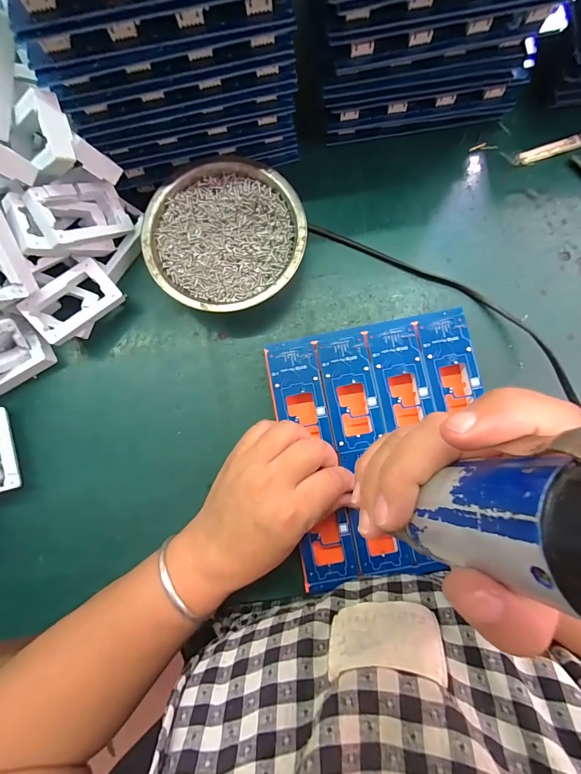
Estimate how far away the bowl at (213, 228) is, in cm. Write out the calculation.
Endpoints: (140, 236), (307, 236)
Physical size ≈ 14.1 cm
Size in the image = 307 - 140 = 167 px
Focal length ≈ 360 px
Depth = focal length × physical size / size in the image = 360 × 14.1 / 167 = 30.4 cm
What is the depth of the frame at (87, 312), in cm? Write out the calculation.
Endpoints: (37, 332), (112, 280)
Physical size ≈ 7.4 cm
Size in the image = √((112 - 37)² + (332 - 280)²) = 91 px
Depth = focal length × physical size / size in the image = 360 × 7.4 / 91 = 29.3 cm
